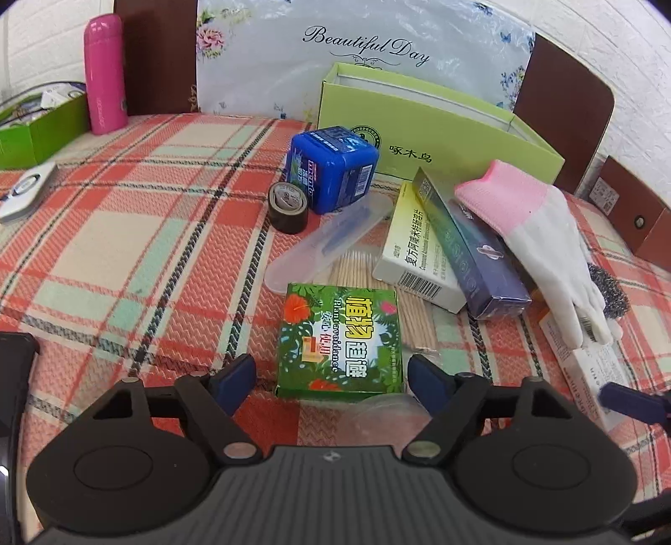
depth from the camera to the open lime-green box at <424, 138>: 275 millimeters
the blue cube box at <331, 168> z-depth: 219 millimeters
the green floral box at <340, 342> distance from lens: 152 millimeters
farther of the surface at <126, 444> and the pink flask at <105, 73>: The pink flask at <105, 73>
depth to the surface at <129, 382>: 83 millimeters
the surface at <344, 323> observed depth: 158 millimeters
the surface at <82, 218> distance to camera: 205 millimeters
